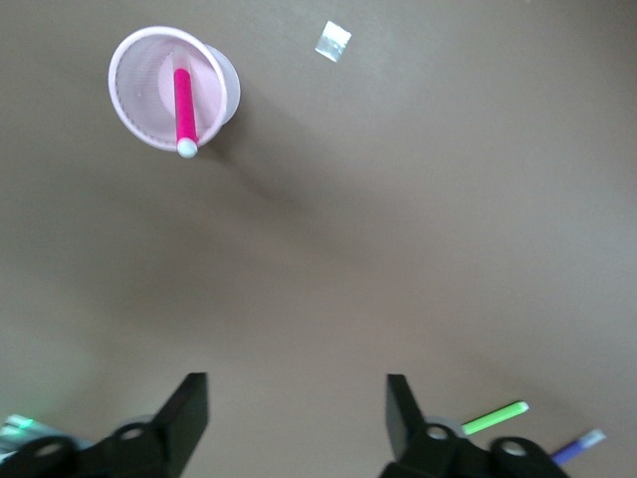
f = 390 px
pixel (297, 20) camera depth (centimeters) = 36.5
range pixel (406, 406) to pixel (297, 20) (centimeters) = 36.1
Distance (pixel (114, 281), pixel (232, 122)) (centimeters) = 24.4
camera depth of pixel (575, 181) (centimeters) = 45.1
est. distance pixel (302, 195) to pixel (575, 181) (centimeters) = 32.2
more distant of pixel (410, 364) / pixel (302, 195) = pixel (410, 364)
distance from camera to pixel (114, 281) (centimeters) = 46.8
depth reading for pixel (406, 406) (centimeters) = 12.8
